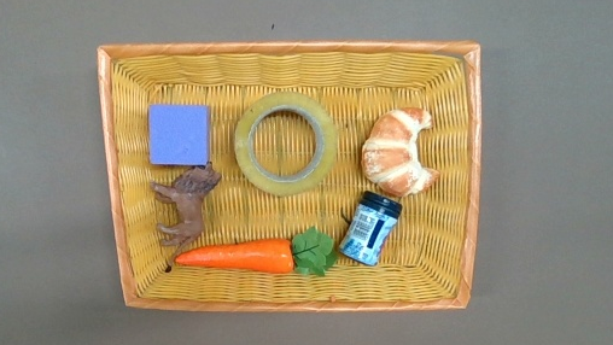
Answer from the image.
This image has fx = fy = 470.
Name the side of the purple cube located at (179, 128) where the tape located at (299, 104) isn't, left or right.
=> left
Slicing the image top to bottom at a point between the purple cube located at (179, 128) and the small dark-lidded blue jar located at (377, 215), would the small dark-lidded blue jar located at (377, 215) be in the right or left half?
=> right
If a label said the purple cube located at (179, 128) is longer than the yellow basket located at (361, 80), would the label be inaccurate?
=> yes
